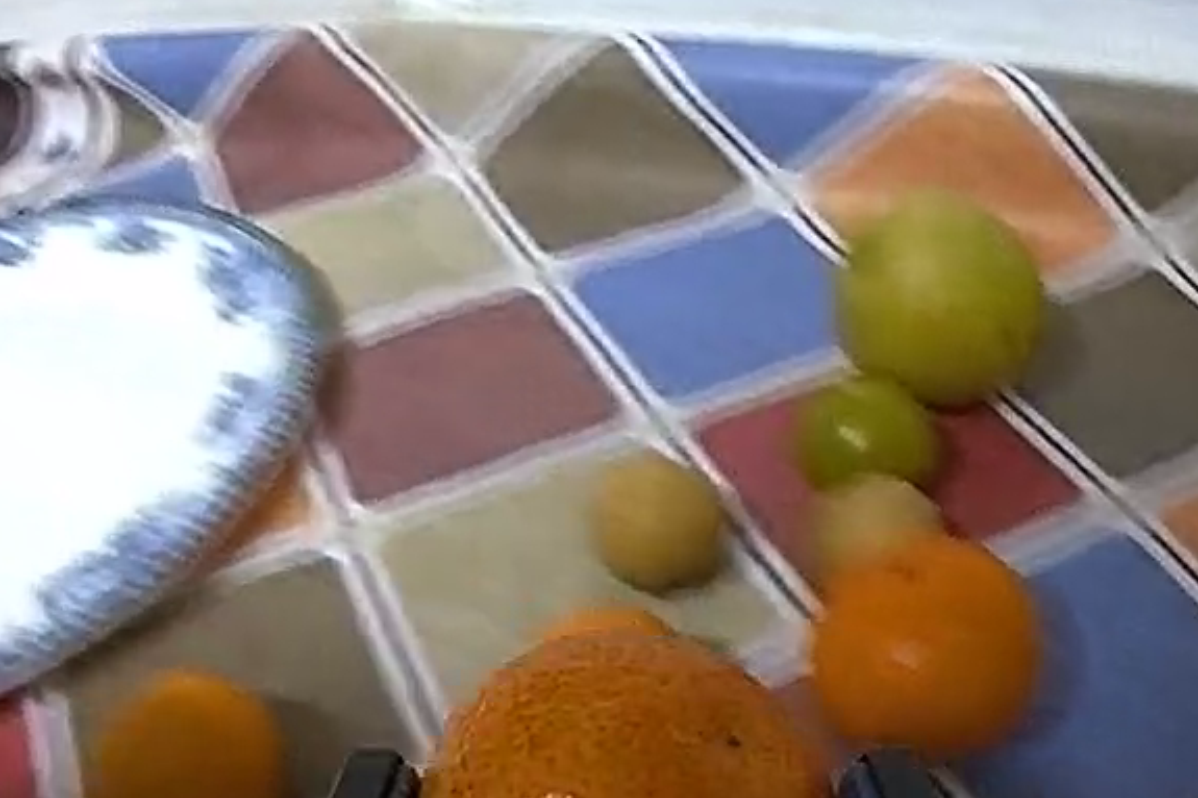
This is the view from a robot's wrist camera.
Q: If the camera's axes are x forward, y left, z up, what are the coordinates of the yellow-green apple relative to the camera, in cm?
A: (27.5, -6.8, 3.1)
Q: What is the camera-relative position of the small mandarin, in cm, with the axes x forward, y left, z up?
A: (20.9, 7.6, -5.7)
